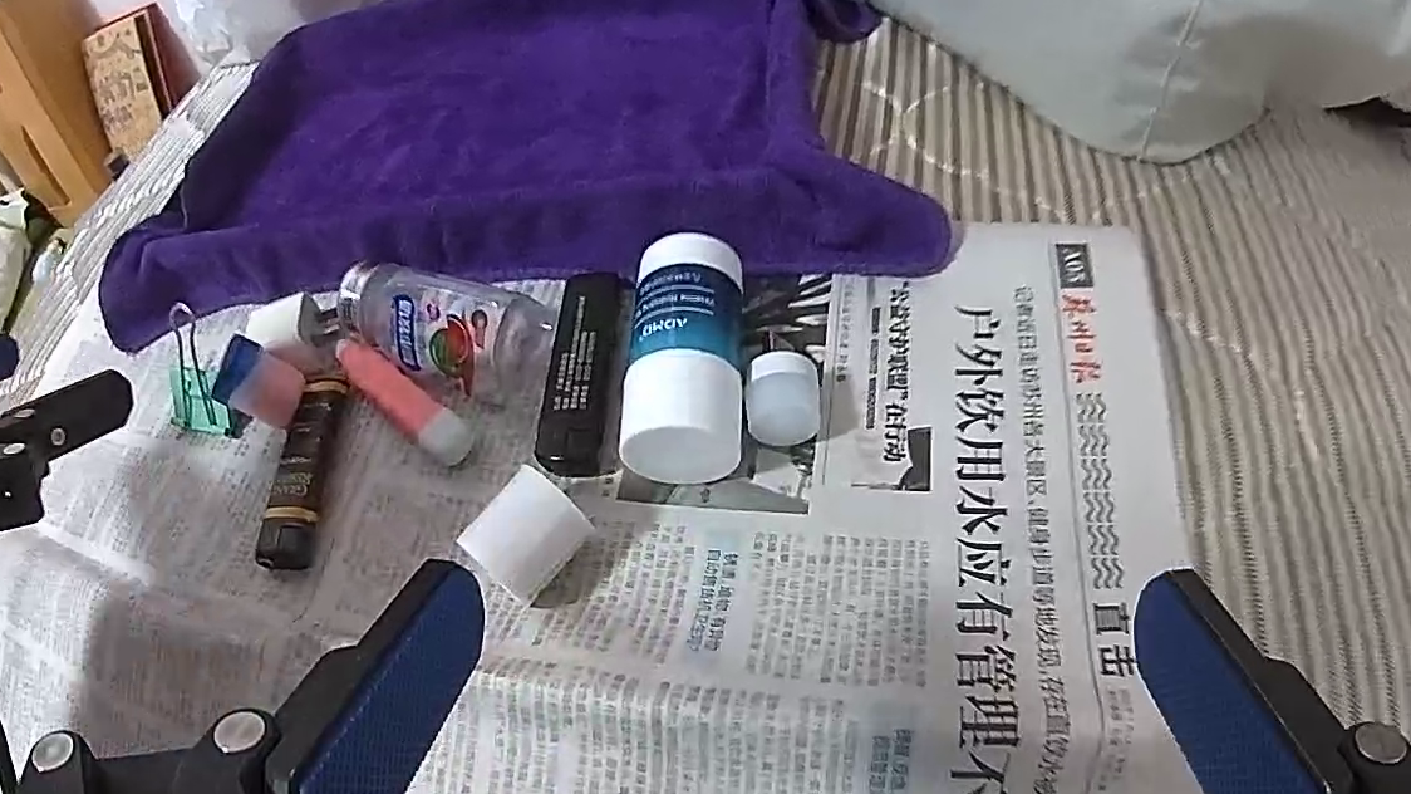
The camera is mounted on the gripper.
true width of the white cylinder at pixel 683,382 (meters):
0.03
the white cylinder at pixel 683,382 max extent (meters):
0.08
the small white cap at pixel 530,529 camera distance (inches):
8
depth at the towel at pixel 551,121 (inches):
14
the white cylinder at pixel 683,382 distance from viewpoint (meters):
0.22
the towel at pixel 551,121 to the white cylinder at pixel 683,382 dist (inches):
8
